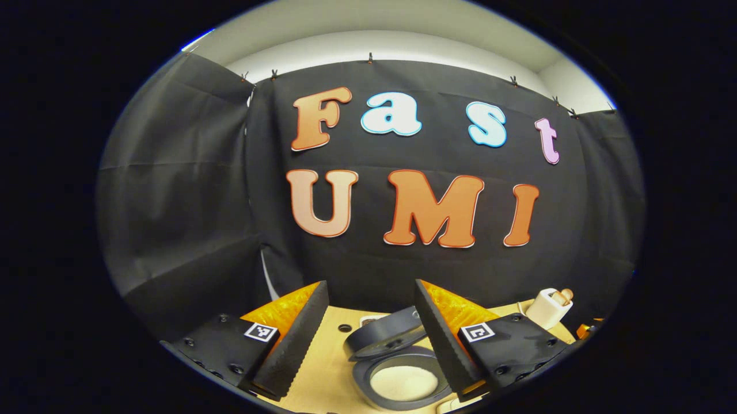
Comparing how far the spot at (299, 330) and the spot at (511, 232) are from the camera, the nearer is the spot at (299, 330).
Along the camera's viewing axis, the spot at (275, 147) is 74.5 cm out.
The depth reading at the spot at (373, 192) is 66.1 cm.
